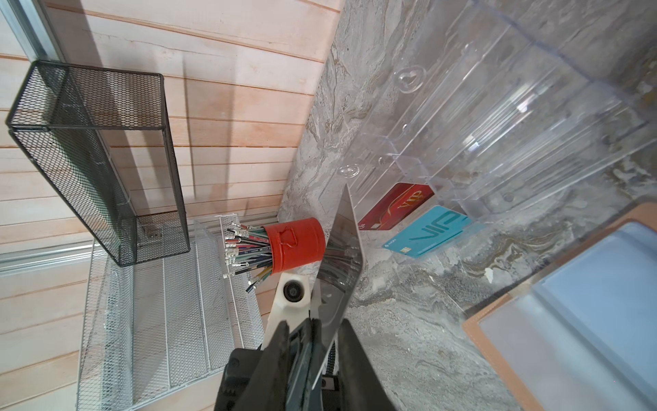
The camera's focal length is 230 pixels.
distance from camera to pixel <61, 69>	28.2 cm
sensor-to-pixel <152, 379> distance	44.8 cm
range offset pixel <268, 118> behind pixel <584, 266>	34.7 cm
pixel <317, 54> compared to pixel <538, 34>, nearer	pixel <538, 34>
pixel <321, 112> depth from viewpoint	43.6 cm
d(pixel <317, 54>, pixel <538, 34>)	33.9 cm
